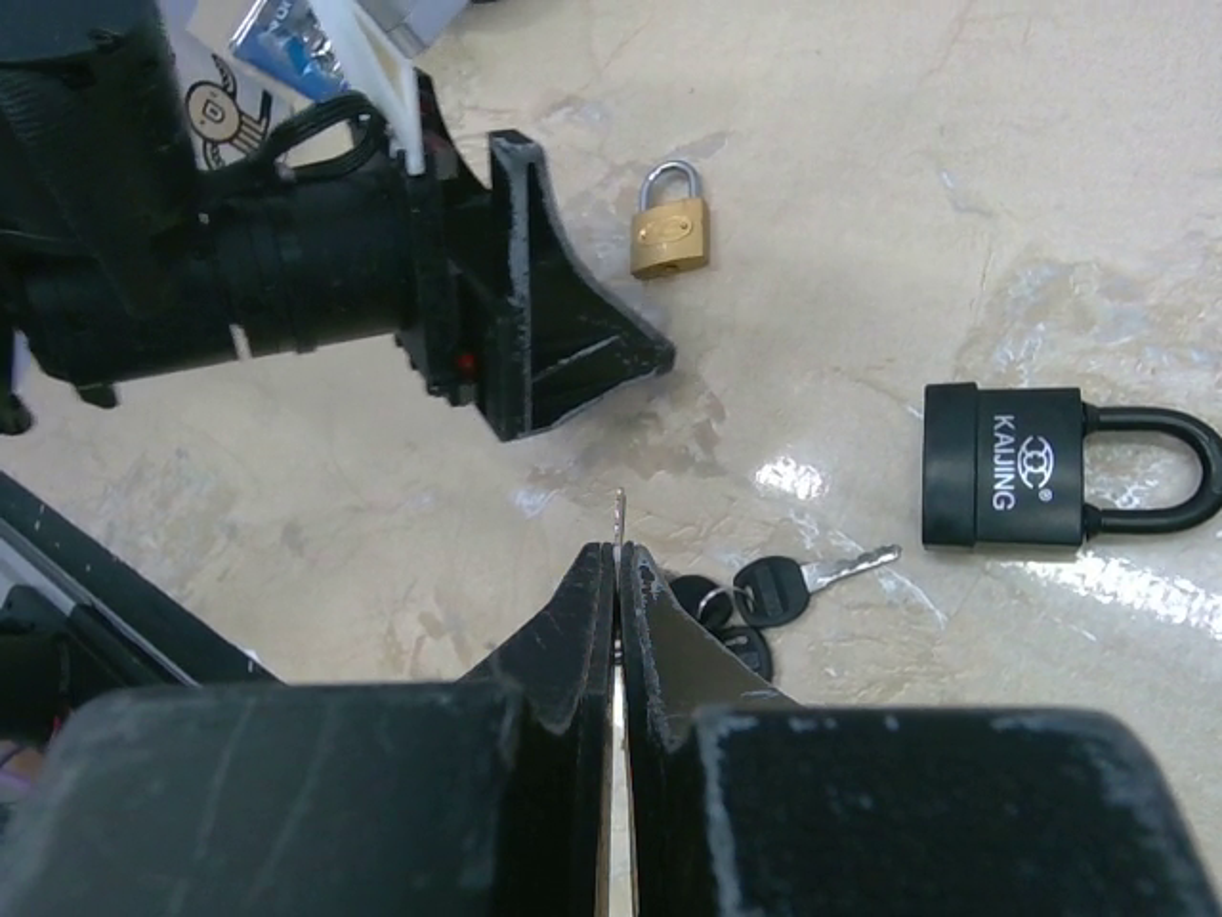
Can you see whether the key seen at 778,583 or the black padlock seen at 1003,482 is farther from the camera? The key.
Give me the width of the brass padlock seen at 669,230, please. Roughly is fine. About 35 mm.
